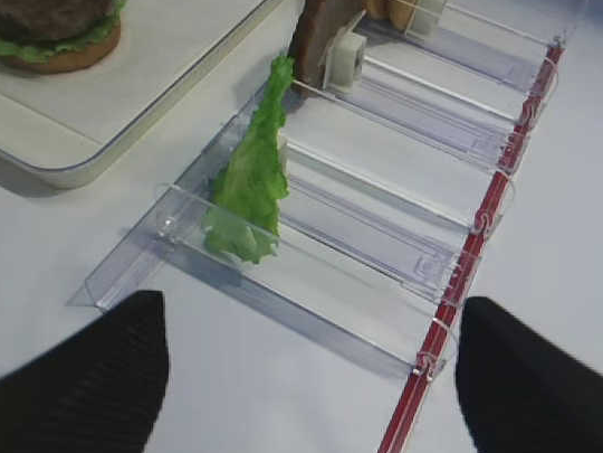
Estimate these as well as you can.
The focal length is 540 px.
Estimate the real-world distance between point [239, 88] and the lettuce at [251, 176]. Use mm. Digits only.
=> 152
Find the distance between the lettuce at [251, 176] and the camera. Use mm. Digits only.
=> 276
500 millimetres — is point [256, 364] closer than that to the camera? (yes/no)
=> yes
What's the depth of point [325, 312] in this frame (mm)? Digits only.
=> 309
